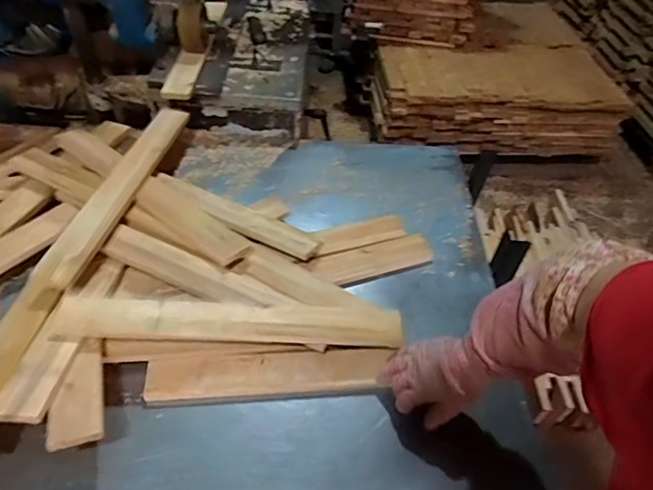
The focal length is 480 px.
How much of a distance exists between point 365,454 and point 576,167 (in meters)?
1.648

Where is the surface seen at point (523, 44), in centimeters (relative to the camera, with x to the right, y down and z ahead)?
(76.8, -78.1, 188.1)

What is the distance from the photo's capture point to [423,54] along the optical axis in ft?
6.188

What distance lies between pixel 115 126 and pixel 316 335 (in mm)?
650

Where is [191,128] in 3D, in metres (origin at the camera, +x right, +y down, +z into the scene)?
(-0.309, -0.267, 1.108)

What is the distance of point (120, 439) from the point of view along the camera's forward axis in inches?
25.33

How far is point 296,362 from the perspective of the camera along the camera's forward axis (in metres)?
0.725

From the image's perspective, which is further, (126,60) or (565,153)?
(565,153)

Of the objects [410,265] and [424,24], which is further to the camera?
[424,24]

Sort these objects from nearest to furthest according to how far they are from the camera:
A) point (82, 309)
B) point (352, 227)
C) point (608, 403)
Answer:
point (608, 403), point (82, 309), point (352, 227)

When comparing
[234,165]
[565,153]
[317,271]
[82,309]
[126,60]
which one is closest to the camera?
[82,309]

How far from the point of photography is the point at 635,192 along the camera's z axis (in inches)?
73.41

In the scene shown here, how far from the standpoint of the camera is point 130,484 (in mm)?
611

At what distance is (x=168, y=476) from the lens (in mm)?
623

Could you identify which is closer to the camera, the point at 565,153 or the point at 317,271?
the point at 317,271

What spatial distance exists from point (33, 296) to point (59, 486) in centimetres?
26.1

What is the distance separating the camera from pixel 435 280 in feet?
2.811

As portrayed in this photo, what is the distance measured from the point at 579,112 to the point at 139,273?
5.173 ft

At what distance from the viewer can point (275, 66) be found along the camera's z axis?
1137 millimetres

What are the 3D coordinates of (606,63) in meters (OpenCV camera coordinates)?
(1.076, -0.696, 1.854)

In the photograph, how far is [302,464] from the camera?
0.641 metres

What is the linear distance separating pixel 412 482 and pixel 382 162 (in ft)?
2.124

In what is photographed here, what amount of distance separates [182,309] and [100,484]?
0.238 meters
